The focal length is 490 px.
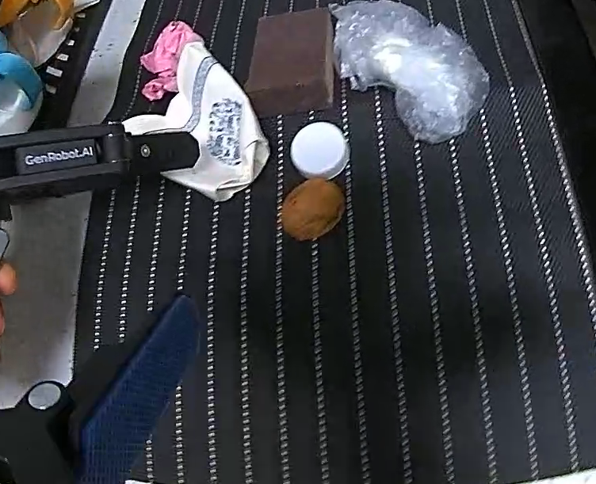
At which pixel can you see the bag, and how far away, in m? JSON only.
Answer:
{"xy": [223, 135], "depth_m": 0.283}

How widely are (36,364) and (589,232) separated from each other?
35.0cm

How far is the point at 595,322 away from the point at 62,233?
0.34 m

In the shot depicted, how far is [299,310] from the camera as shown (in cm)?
25.6

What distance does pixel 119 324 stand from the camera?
28.4cm

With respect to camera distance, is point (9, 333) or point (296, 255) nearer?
point (296, 255)

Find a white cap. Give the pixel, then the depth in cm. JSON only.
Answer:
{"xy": [320, 150], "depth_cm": 26.8}

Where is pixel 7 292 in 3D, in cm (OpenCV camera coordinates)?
(-13.2, 2.8, 19.3)

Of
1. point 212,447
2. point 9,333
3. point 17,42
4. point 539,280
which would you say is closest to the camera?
point 539,280

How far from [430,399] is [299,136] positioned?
0.16 meters

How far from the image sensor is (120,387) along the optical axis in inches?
3.38

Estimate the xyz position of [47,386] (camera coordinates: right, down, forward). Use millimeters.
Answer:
(-48, 29, 81)

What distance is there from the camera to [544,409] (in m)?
0.20

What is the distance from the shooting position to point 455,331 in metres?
0.23

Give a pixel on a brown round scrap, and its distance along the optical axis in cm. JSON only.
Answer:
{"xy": [311, 208], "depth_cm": 25.9}

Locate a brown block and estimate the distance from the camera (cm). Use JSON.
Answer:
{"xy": [292, 66], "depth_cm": 27.1}

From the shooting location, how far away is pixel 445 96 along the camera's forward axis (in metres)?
0.24

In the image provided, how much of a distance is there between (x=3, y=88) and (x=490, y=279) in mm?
368

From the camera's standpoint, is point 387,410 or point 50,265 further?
point 50,265

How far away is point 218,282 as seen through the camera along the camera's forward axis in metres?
0.28

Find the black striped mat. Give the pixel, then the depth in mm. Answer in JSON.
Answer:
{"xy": [398, 356], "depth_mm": 235}

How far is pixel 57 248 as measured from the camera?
0.32m
